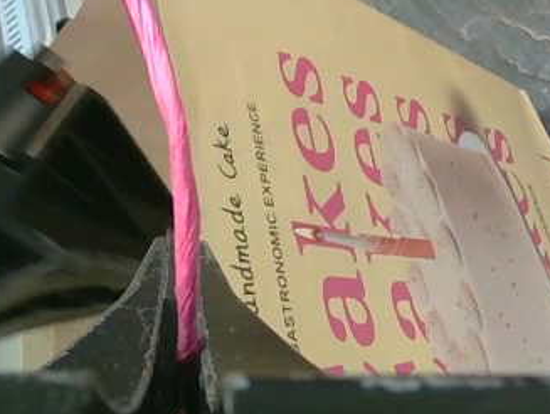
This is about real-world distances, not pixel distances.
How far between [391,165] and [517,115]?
160 millimetres

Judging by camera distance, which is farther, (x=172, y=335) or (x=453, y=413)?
(x=172, y=335)

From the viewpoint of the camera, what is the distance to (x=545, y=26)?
16.53 inches

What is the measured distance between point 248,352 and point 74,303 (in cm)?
12.5

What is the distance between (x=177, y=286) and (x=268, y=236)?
0.068m

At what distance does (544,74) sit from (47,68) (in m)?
0.324

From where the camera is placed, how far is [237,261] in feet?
0.545

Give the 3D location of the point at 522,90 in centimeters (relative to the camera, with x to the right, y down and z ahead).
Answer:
(14.4, -6.9, 40.3)

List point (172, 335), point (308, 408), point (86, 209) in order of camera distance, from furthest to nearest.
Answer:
point (86, 209) → point (172, 335) → point (308, 408)

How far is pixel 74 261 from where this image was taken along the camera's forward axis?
175 millimetres

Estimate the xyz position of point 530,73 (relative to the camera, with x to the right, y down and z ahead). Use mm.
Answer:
(155, -82, 419)

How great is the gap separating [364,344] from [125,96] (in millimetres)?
116

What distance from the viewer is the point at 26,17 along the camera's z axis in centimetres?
65.3

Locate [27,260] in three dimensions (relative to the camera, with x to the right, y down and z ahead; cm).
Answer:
(-6.2, 1.3, 15.9)

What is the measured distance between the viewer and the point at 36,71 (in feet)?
0.607

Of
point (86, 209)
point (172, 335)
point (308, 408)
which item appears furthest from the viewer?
point (86, 209)

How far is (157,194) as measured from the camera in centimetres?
22.2

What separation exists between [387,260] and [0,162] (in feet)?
0.399

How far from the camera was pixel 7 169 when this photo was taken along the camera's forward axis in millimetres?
164

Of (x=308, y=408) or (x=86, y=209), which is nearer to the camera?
(x=308, y=408)

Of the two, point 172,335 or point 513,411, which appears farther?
point 172,335

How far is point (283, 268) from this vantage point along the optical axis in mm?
179

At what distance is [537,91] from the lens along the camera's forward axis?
0.414 meters
